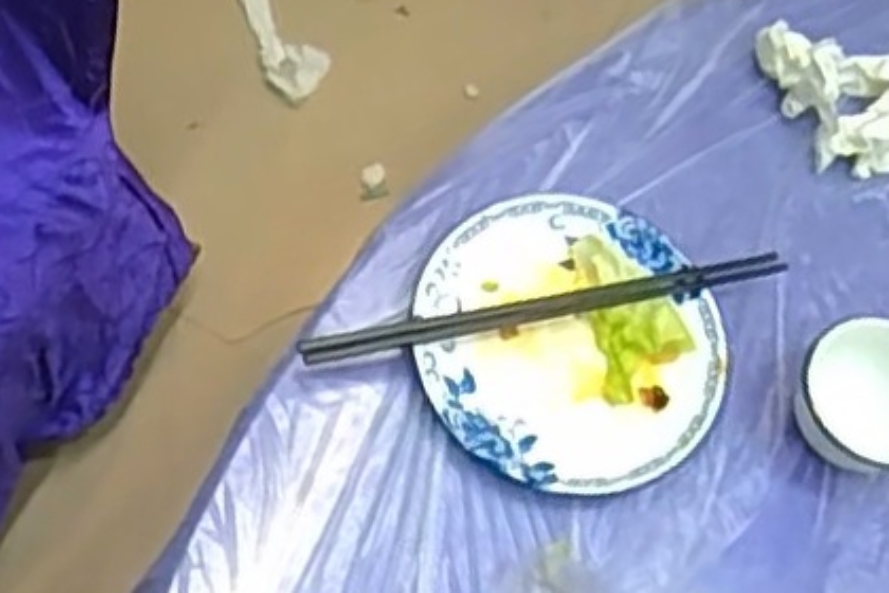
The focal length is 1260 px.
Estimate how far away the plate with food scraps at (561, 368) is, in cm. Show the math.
Edge pixels: (412, 350), (729, 348)
True size ≈ 16.5 cm
Apparent size = √((729 - 412)² + (350 - 348)²) = 317 px
Depth = focal length × true size / apparent size = 1260 × 16.5 / 317 = 65.6 cm
